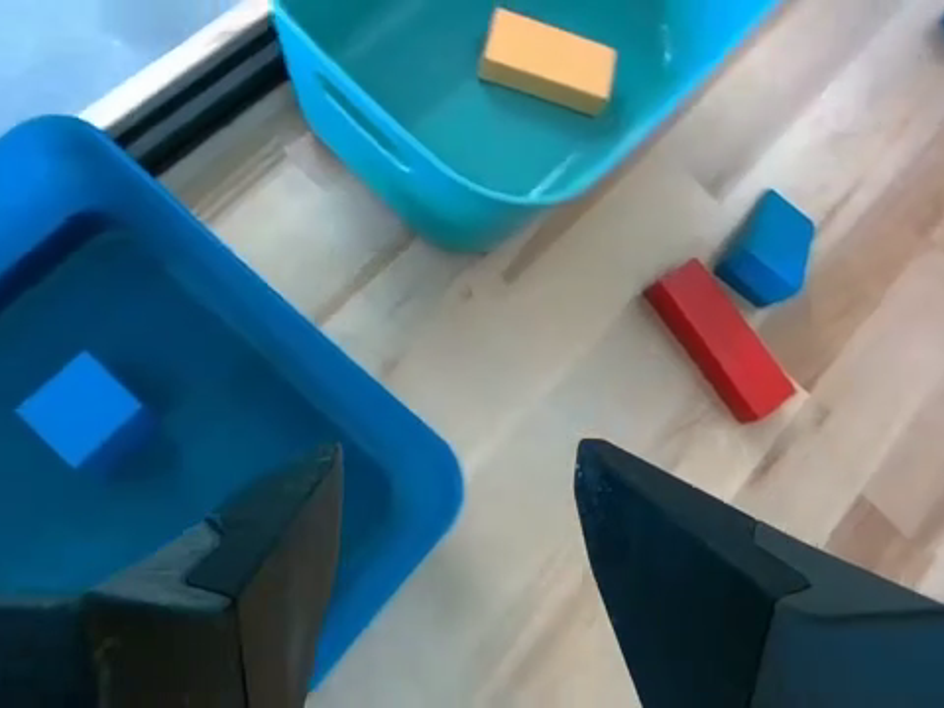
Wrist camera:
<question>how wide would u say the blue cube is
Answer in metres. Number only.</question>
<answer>0.035</answer>
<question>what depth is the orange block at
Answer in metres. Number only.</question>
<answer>0.294</answer>
